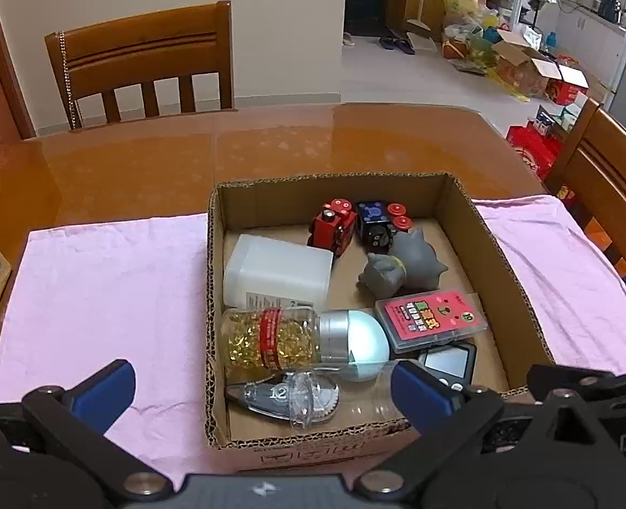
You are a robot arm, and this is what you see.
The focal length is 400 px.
Tell me the distance from the viewpoint to the pink card case located at x=428, y=319. Answer in cm. Roughly is fine. Reply in plain English.

About 32 centimeters from the camera.

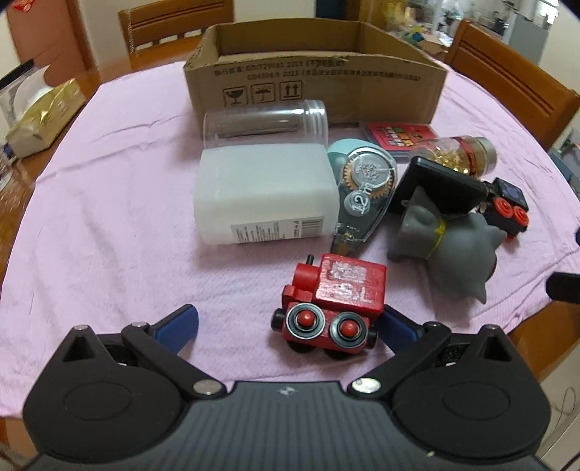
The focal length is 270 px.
Tell me the distance from the viewpoint to the red wooden toy locomotive located at x=331, y=303. Answer in cm. Roughly is fine. Reply in plain English.

About 12 centimeters from the camera.

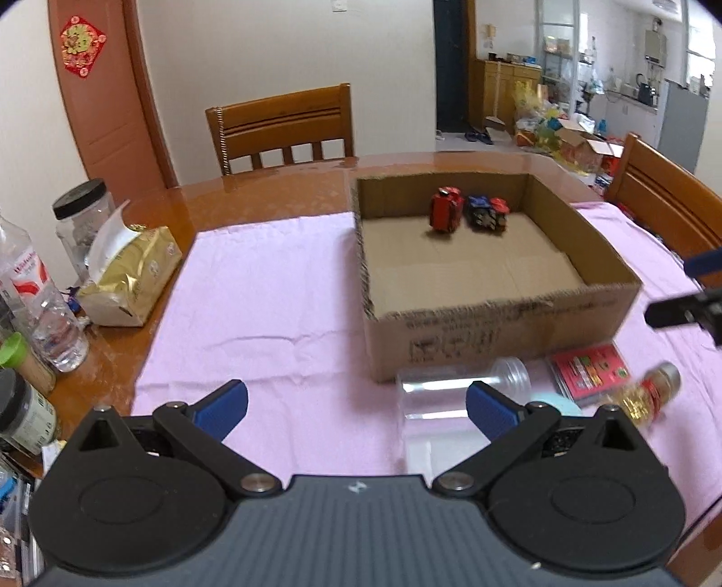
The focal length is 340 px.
Tell me the distance from the viewpoint to the spot at x=319, y=418. Answer in cm. Roughly is fine. Reply in plain English.

About 25 centimeters from the camera.

